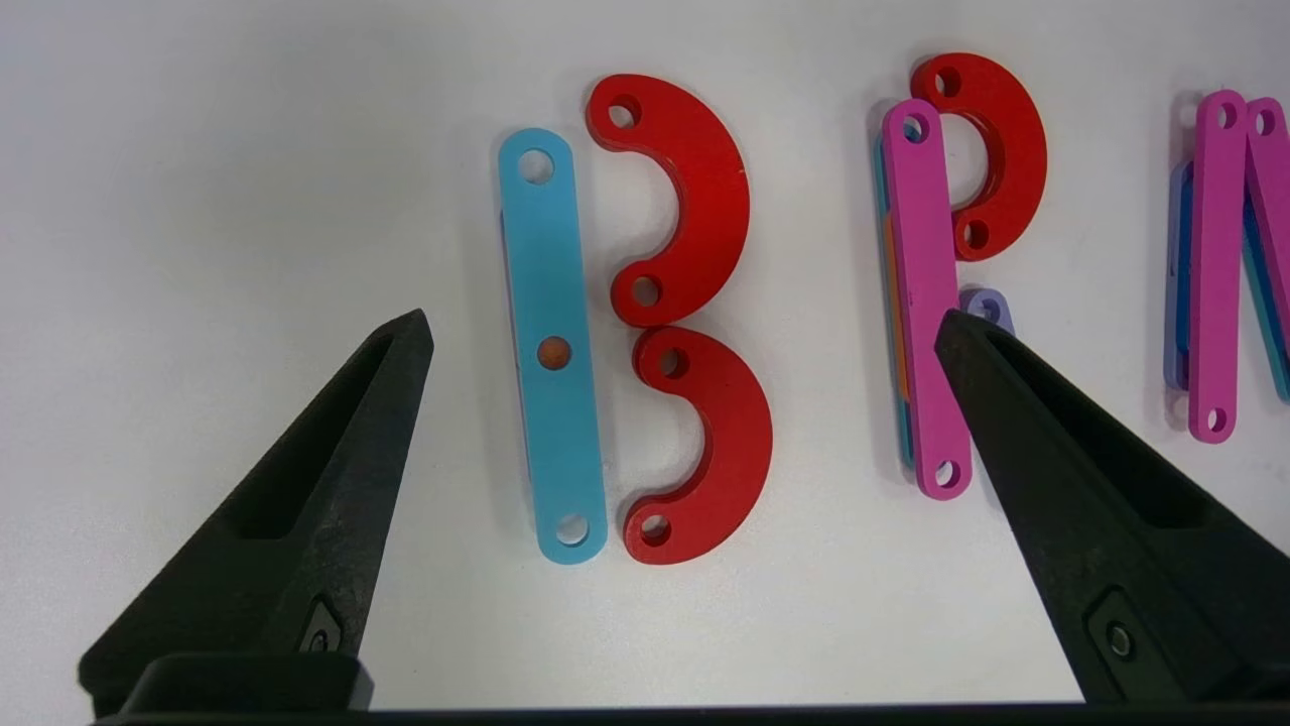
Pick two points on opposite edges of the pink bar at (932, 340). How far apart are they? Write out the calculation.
Real span ≈ 13.0 cm
Edge pixels: (909, 100), (948, 498)
Apparent span = √((948 − 909)² + (498 − 100)²) = 400 px
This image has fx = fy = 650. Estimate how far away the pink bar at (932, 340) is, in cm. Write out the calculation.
Distance from the camera = focal length × real span ÷ apparent span = 650 × 13.0 ÷ 400 = 21.1 cm
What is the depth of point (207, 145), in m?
0.165
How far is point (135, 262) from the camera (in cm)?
16.2
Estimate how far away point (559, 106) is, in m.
0.186
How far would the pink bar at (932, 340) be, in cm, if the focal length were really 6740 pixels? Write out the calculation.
Distance from the camera = focal length × real span ÷ apparent span = 6740 × 13.0 ÷ 400 = 219.1 cm
